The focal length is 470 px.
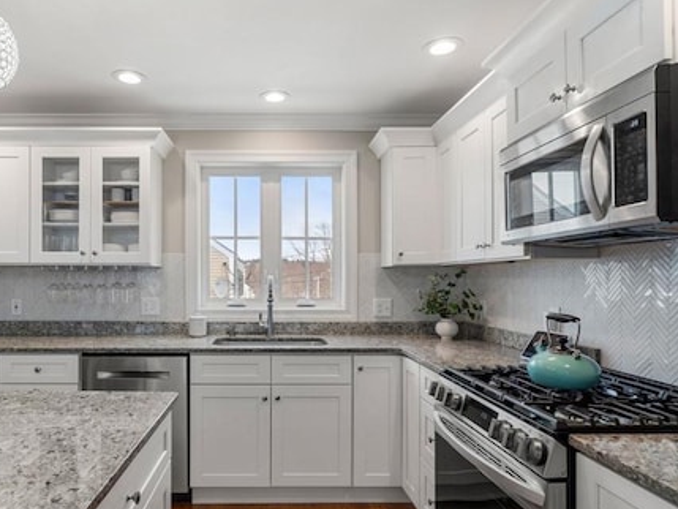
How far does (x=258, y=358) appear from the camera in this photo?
271cm

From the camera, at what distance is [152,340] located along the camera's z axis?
2906 millimetres

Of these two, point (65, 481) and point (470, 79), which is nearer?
point (65, 481)

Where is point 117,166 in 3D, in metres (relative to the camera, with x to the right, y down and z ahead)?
(-1.45, -0.57, 2.99)

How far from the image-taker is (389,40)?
243 centimetres

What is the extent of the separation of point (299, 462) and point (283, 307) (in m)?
1.10

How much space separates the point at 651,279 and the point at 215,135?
265 centimetres

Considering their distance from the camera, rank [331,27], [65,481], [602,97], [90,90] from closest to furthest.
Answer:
[65,481], [602,97], [331,27], [90,90]

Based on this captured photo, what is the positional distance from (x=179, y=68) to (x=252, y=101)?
60 cm

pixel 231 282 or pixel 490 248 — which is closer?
pixel 490 248

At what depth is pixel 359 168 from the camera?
3.48 m

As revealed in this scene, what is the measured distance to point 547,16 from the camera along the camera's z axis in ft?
6.10

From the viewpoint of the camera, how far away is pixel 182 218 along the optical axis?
3285 millimetres

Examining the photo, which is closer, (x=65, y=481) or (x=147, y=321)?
(x=65, y=481)

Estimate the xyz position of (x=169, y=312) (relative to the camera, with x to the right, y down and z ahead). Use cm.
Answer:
(-120, 41, 322)

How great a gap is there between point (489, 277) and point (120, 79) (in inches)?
100

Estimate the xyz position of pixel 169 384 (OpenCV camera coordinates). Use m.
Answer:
(-0.99, 0.76, 2.62)

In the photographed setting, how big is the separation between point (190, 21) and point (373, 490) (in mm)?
2704

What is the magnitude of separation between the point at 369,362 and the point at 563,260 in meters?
1.14

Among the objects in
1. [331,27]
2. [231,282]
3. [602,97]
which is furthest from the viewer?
[231,282]

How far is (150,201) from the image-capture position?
2.98m

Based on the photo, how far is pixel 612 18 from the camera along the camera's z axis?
1614 mm

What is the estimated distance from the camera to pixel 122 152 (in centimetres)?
295
